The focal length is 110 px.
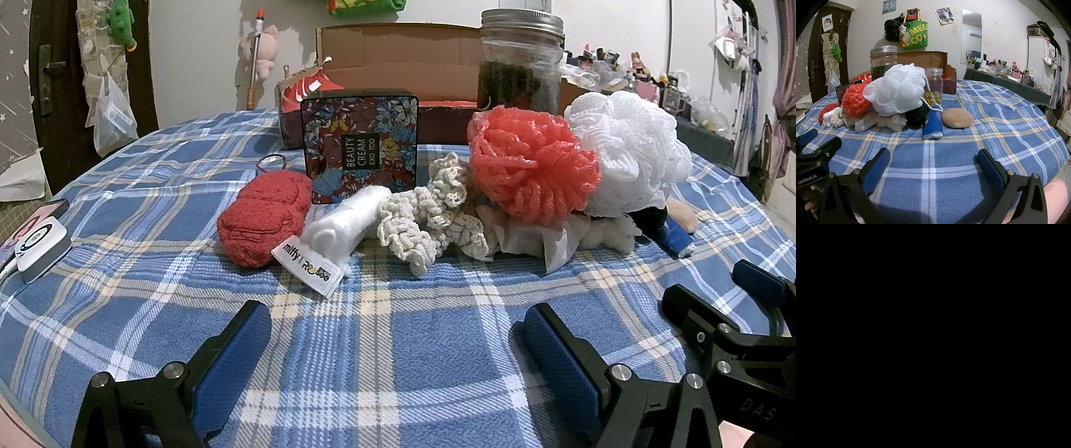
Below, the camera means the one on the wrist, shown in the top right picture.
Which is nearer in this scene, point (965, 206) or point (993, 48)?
point (965, 206)

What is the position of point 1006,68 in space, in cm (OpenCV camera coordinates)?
(93.0, -65.4, 100.3)

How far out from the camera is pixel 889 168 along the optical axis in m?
0.091

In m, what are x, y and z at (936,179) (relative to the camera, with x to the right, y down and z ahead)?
(0.003, 0.054, 0.085)

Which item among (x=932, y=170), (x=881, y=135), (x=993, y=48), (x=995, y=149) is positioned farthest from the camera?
(x=993, y=48)

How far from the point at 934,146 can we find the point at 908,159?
0.116ft

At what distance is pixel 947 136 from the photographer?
13.7cm

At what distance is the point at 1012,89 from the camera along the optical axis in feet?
2.438

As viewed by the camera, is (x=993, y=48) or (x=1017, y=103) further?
(x=993, y=48)

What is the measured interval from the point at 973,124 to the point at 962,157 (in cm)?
7.3

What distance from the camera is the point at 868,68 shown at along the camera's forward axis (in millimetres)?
1188

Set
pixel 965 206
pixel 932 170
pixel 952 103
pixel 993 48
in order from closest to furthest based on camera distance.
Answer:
pixel 965 206
pixel 932 170
pixel 952 103
pixel 993 48

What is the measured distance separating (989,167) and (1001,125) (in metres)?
0.113

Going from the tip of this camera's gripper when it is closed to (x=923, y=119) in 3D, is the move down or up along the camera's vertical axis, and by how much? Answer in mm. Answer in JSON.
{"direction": "up", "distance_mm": 37}

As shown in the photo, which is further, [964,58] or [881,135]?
[964,58]

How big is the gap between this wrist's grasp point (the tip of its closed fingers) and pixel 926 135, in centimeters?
2.0

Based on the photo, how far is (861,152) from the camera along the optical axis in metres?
0.104

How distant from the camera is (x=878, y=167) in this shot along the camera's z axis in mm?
77

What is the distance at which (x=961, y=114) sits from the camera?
0.167m

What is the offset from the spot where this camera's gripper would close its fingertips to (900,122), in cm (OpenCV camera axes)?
(-4.8, -3.2, 1.4)

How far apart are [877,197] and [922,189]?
0.132 ft

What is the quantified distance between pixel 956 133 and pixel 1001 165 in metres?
0.080

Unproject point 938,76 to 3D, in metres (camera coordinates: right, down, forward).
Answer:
(0.008, -0.079, 0.185)

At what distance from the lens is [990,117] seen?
177mm

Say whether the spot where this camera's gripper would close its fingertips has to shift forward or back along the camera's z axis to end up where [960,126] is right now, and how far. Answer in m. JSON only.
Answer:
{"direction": "forward", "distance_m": 0.021}

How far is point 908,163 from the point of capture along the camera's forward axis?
99 millimetres

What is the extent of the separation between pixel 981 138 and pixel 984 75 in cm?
90.2
